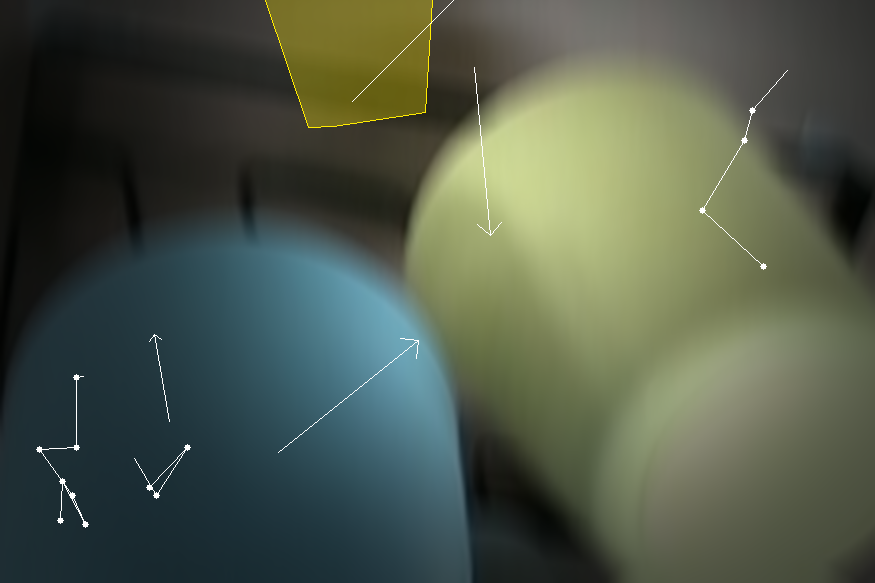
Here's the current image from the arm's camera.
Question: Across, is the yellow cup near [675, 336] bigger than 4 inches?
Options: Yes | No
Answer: No

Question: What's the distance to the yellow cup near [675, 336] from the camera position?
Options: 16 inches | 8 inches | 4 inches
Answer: 8 inches

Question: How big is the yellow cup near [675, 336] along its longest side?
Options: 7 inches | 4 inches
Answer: 4 inches

